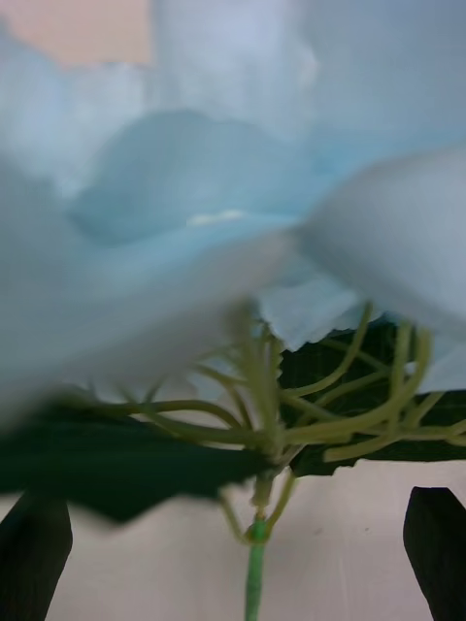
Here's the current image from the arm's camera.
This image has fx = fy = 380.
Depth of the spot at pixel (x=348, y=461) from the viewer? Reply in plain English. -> Its depth is about 0.135m.
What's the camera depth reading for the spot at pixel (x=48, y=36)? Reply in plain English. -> It's roughly 0.140m from the lens.
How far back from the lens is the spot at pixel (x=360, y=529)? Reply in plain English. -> The spot at pixel (x=360, y=529) sits about 0.137m away.
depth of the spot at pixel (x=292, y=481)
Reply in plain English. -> I'd estimate 0.139m.
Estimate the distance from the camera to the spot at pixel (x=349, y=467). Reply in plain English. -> About 0.136m from the camera.
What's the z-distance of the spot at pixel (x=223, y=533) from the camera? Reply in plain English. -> Its depth is about 0.143m.
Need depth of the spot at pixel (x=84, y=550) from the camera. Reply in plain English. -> Its depth is about 0.151m.
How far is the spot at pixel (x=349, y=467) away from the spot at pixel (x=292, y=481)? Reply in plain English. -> Somewhere around 0.021m.
